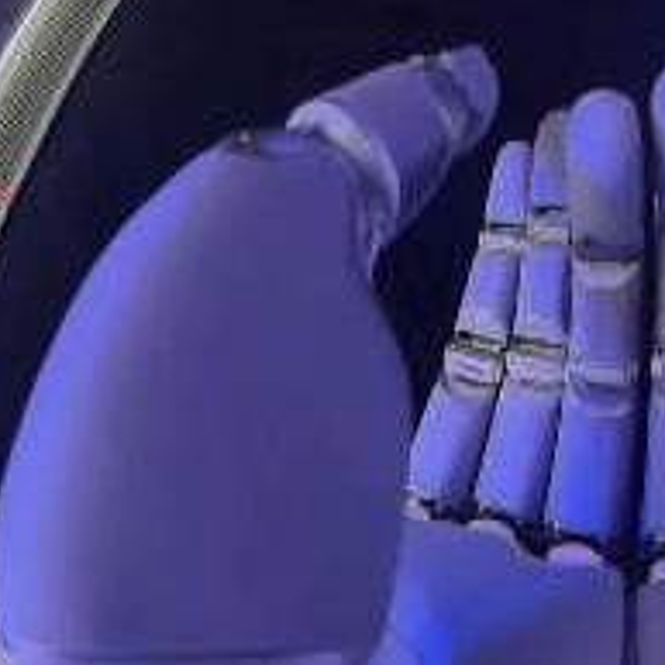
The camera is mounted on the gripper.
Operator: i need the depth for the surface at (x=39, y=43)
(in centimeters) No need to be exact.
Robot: 116 cm
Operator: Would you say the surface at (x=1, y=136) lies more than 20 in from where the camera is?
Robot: Yes
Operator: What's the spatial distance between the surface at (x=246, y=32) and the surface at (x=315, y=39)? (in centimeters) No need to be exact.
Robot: 20 cm
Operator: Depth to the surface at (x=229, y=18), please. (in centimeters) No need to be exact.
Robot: 95 cm
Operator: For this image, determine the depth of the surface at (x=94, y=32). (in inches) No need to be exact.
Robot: 50 in
